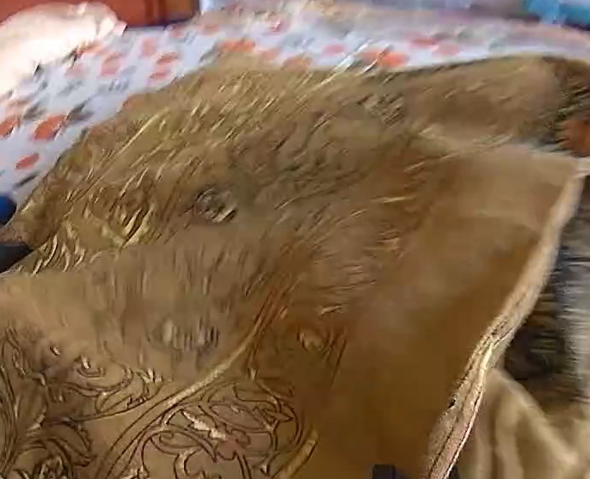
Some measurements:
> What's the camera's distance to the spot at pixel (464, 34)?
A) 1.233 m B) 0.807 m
A)
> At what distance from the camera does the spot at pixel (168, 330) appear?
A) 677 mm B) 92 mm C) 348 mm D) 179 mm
D)
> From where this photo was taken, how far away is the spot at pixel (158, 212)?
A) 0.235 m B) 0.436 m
A)
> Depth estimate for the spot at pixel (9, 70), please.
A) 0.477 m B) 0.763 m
A)
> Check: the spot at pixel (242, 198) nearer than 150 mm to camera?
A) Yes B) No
B)
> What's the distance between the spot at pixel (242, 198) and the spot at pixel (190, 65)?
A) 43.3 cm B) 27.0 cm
B)
